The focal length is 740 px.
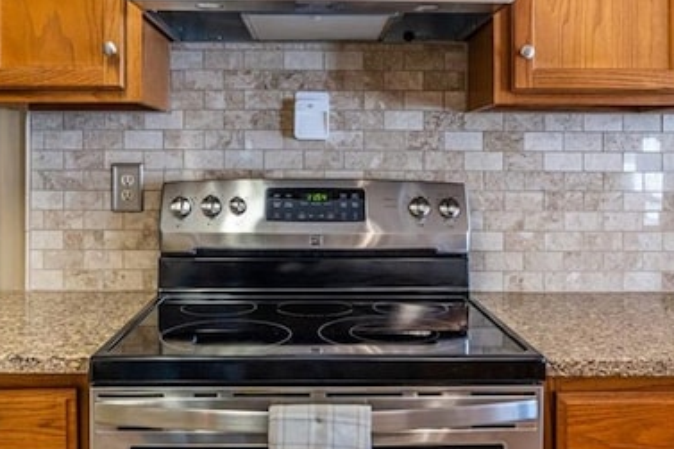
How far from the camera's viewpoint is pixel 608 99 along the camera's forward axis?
160 centimetres

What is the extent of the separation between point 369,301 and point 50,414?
77cm

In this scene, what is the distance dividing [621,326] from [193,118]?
110 centimetres

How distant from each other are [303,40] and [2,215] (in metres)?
0.87

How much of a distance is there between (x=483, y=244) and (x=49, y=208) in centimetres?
111

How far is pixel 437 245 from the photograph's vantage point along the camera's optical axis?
70.9 inches

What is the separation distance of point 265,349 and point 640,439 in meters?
0.67

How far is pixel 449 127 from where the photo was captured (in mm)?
1883

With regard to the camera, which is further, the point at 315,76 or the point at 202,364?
the point at 315,76

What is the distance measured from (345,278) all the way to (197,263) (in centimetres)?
36

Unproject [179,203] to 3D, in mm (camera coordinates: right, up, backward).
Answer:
(-381, 53, -1787)

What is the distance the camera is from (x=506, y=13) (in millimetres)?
1572

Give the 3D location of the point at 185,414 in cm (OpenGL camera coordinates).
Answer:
(-25, -31, -124)

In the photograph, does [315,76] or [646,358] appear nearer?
[646,358]

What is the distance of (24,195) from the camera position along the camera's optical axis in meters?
1.86

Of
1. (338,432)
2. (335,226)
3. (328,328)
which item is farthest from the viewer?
(335,226)

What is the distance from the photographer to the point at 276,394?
1.26 metres

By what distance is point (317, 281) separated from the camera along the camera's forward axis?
1.80m

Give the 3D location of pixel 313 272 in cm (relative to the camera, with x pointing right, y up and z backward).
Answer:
(-6, -12, -179)

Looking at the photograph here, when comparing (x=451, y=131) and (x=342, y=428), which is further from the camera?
(x=451, y=131)

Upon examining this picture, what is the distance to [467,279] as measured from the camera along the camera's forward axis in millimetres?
1805

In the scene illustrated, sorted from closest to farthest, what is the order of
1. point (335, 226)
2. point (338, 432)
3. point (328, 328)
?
point (338, 432) → point (328, 328) → point (335, 226)

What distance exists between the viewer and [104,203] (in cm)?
187
